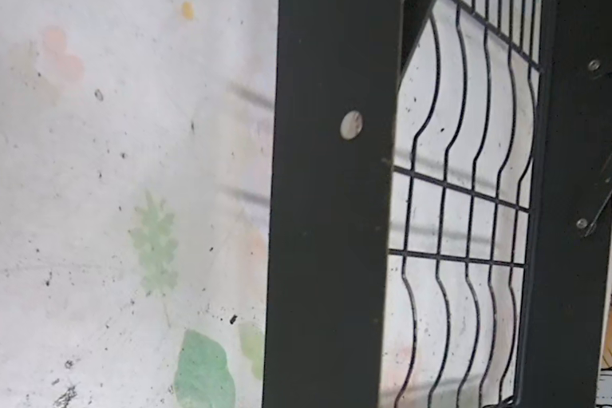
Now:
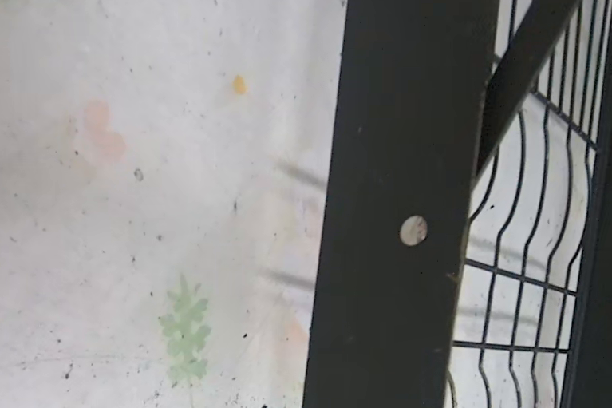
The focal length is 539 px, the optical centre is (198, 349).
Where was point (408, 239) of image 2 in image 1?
[347, 133]
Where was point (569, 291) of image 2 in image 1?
[521, 208]
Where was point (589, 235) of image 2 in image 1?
[536, 152]
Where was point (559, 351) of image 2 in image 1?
[515, 265]
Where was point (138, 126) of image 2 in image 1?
[94, 49]
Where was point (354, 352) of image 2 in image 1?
[308, 245]
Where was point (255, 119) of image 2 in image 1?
[205, 43]
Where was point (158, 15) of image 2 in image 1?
out of view
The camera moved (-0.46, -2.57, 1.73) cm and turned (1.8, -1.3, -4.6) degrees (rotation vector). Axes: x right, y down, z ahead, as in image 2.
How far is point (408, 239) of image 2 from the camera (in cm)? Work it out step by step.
In image 1: (347, 133)
Lens distortion: small, but non-square pixels can throw off triangulation
Depth by eye ≈ 16.0 cm
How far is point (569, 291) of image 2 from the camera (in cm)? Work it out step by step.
In image 1: (521, 208)
Lens distortion: small, but non-square pixels can throw off triangulation
Depth by eye ≈ 34.8 cm
